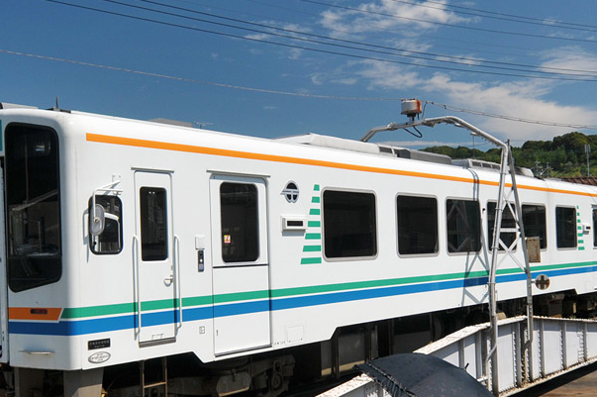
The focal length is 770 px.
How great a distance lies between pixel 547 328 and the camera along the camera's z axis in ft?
40.9

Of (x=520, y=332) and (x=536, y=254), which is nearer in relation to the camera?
(x=520, y=332)

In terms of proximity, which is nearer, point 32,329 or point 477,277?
point 32,329

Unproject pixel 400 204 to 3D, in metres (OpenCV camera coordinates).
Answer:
(1.49, 0.10, 11.05)

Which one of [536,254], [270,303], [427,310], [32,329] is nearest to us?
[32,329]

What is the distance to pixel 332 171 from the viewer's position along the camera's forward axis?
9934 mm

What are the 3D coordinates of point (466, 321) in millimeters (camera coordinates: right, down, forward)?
(3001, 2190, 13345)

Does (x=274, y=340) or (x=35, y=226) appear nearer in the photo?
(x=35, y=226)

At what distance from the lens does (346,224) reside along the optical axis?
33.2ft

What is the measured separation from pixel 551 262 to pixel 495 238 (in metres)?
3.75

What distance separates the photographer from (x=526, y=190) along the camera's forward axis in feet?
45.7

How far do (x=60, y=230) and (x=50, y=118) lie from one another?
1.05 meters

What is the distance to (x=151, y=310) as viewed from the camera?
25.4ft

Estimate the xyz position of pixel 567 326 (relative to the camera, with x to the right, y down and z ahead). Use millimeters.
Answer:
(4759, 2259, 13118)

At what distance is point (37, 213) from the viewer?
7514 mm

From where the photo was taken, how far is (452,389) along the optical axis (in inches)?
133

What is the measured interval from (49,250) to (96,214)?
58cm

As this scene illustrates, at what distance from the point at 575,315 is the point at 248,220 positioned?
10.7 meters

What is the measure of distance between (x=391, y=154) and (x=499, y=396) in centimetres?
394

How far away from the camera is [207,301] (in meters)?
8.25

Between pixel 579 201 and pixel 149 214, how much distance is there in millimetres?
10980

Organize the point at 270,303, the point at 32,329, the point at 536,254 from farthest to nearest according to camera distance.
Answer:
the point at 536,254, the point at 270,303, the point at 32,329

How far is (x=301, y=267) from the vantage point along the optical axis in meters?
9.39
